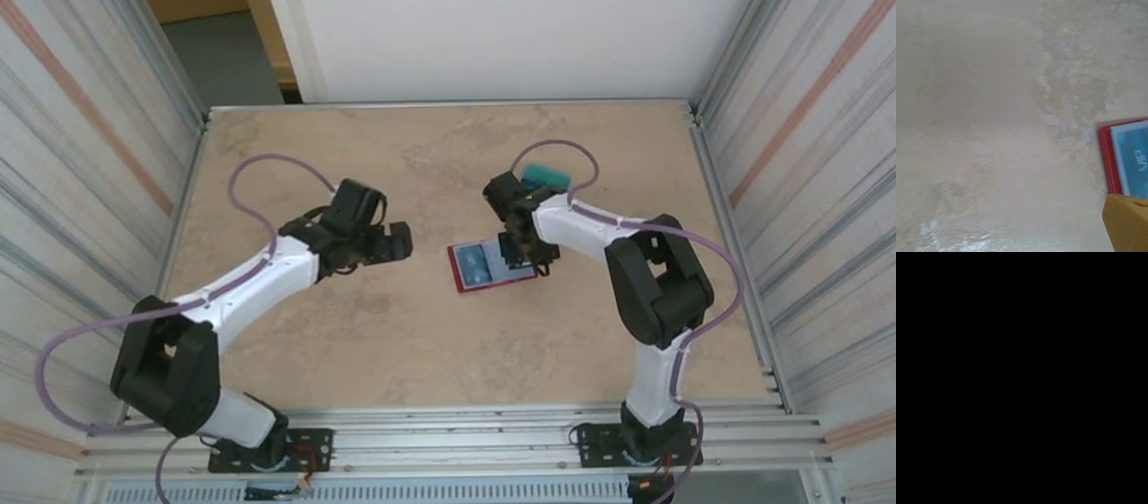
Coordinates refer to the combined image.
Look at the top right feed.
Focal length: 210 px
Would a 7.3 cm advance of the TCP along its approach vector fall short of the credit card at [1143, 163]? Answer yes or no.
Yes.
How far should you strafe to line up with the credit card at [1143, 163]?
My estimate is 15.5 cm to the right.
